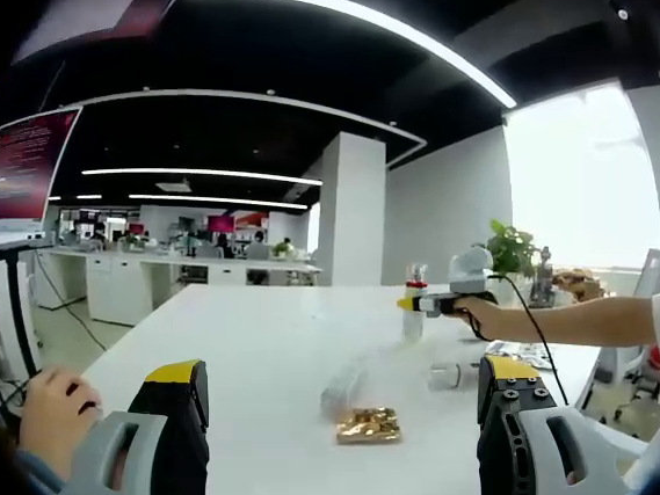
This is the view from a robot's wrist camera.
Which one is farther, camera-wise: the table near x=255, y=342 or the gold packet near x=370, y=426? Tell me briefly.
I'd go with the table.
Depth estimate for pixel x=425, y=184, please. Tell me briefly.
Maybe 3.45 meters.
For pixel x=171, y=384 and pixel x=237, y=94, which is farther from the camera? Tell me briefly.
Pixel x=237, y=94 is more distant.
Estimate how far from the lens pixel x=137, y=227 is. Tell me briefly.
I'd estimate 4.64 meters.
Depth to pixel x=360, y=213, please. Tell me briefly.
3.12 meters, roughly.
Can you see whether pixel x=341, y=50 or pixel x=500, y=174 is farther from the camera? Tell me briefly.
Pixel x=500, y=174, it's more distant.
Tell me how far it is between the table near x=255, y=342 and the gold packet near x=370, y=426. Tell me briefly.
The distance is about 0.29 meters.
